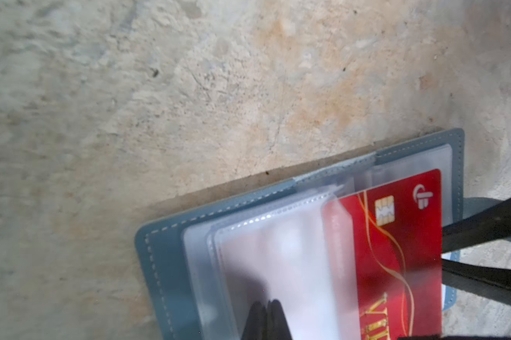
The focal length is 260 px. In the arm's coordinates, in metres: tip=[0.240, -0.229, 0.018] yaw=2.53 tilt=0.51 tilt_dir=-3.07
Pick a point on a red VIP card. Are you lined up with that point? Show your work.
Red VIP card: at (394, 212)
Where the gripper would land: (249, 294)
Error right in the image ≈ 0.056 m
Error up in the image ≈ 0.031 m
Image right, in the arm's axes = (cos(yaw), sin(yaw)) = (cos(2.53), sin(2.53)) = (-0.819, 0.574)
Image up, in the arm's axes = (-sin(yaw), cos(yaw)) = (-0.574, -0.819)
Move = error right × image right + error up × image up = 0.056 × (-0.819, 0.574) + 0.031 × (-0.574, -0.819) = (-0.064, 0.007) m
Target = tip + move = (0.240, -0.229) + (-0.064, 0.007) = (0.176, -0.222) m
Length of the move = √((-0.064)² + 0.007²) = 0.064 m
Lined up (within 0.02 m)? 0.064 ≥ 0.02, so no
